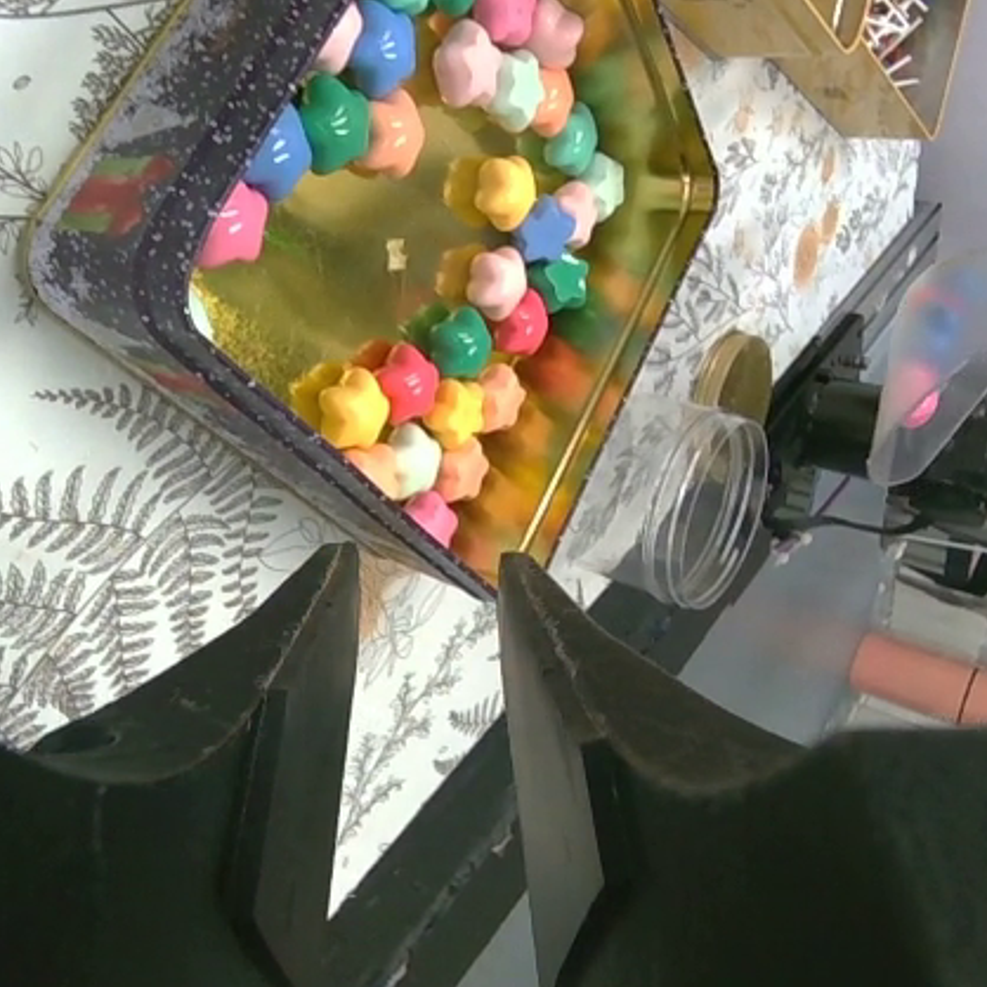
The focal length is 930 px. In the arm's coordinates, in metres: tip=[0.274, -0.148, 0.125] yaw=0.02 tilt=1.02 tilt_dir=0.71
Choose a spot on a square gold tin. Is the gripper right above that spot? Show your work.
Square gold tin: at (355, 246)
Spot straight below the gripper: (68, 446)
Error right in the picture ≈ 0.090 m
Error up in the picture ≈ 0.040 m
Picture right, in the arm's axes = (cos(yaw), sin(yaw)) = (cos(0.02), sin(0.02)) = (1.000, 0.020)
Picture up, in the arm's axes = (-sin(yaw), cos(yaw)) = (-0.020, 1.000)
Move = error right × picture right + error up × picture up = 0.090 × (1.000, 0.020) + 0.040 × (-0.020, 1.000) = (0.089, 0.042) m
Target = tip + move = (0.274, -0.148) + (0.089, 0.042) = (0.363, -0.106) m
Length of the move = √(0.089² + 0.042²) = 0.098 m
Lined up (within 0.02 m)? 0.098 ≥ 0.02, so no
